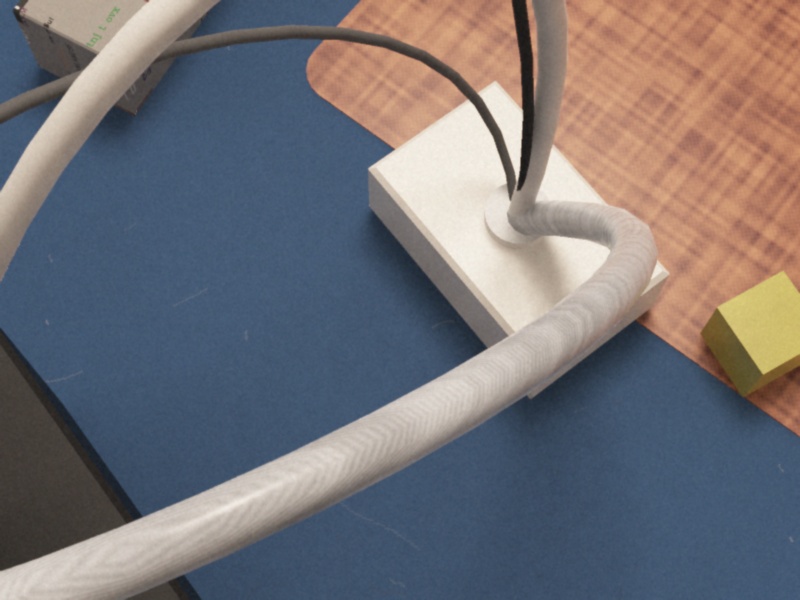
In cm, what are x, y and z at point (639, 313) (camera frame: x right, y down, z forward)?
(8.4, 0.5, 47.6)

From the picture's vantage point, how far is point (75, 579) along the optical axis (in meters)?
0.226

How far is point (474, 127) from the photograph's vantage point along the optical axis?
1.539 ft

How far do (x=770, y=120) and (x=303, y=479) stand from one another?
0.332 meters

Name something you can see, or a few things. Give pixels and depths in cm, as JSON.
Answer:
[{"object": "block", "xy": [757, 333], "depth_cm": 45.2}]

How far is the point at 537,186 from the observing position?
42.4 cm

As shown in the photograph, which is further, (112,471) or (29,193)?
(112,471)

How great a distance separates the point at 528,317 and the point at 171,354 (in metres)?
0.128

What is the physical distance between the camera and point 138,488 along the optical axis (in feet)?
1.511

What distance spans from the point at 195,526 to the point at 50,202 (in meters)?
0.294

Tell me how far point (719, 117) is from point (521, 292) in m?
0.122

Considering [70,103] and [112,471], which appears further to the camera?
[112,471]

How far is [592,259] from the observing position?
0.452 m

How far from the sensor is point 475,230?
45.6 cm

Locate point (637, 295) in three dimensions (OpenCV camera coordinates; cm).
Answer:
(5.5, -0.1, 31.0)

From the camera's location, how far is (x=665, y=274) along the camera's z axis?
452mm

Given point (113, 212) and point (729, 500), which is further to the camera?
point (113, 212)

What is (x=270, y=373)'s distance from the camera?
1.559ft
